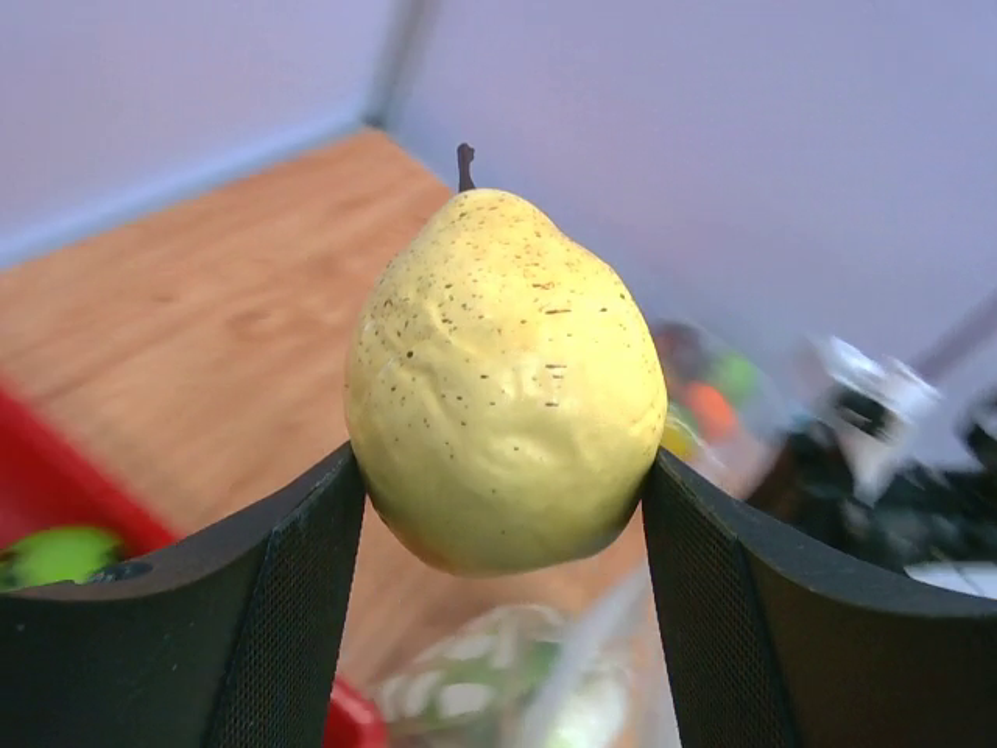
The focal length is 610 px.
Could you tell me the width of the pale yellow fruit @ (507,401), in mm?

approximately 70 millimeters

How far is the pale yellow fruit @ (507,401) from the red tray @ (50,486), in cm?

approximately 39.3 centimeters

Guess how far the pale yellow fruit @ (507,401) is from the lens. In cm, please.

approximately 10.8 centimeters

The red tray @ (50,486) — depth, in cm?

approximately 37.3 centimeters

